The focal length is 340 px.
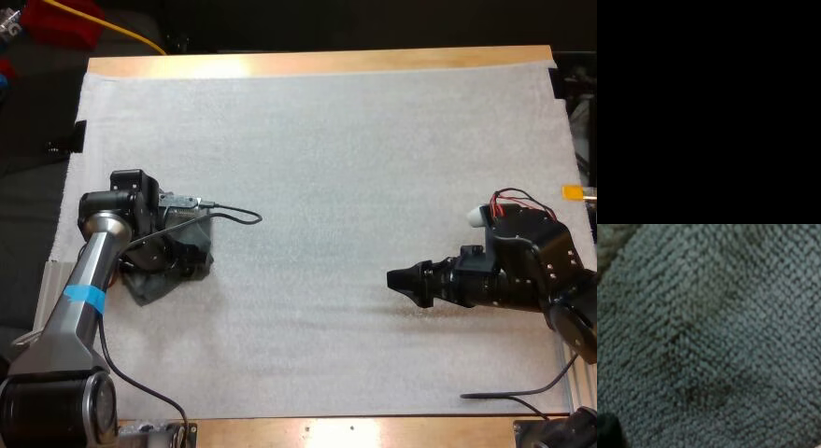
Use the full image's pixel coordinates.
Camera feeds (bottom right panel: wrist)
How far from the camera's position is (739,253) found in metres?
0.091

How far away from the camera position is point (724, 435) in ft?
0.331

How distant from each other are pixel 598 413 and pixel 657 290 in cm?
4.2

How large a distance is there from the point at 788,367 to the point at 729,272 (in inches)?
1.19

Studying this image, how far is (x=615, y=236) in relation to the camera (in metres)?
0.092

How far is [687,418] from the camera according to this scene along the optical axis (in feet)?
0.333

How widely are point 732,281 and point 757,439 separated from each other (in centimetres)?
4.5

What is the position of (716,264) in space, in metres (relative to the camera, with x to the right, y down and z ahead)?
(0.002, -0.018, 0.089)

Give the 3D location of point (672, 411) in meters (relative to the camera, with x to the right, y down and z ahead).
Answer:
(-0.011, 0.022, 0.101)

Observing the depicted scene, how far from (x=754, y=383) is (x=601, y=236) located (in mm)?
57

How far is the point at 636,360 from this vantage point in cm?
9.9

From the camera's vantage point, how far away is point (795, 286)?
92 millimetres

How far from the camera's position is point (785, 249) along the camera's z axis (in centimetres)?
9.2

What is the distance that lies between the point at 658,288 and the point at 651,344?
16 millimetres

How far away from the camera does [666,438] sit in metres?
0.102

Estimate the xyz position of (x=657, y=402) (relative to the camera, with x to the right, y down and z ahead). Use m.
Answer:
(-0.015, 0.019, 0.101)

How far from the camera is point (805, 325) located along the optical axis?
0.303 ft
